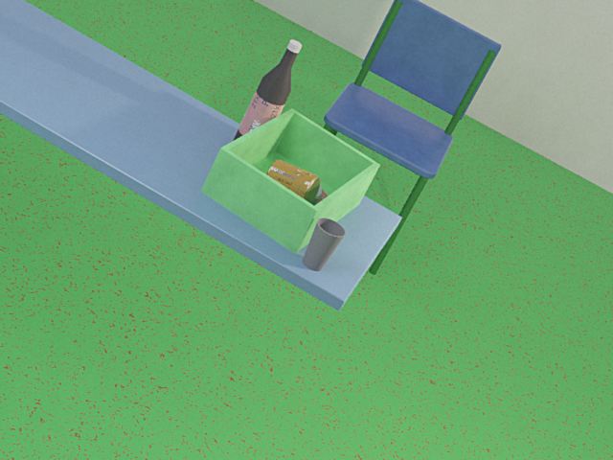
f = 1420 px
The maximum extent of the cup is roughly 12 cm.
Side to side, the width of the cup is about 6 cm.
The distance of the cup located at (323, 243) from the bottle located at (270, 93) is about 46 cm.
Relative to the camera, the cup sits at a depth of 309 cm.
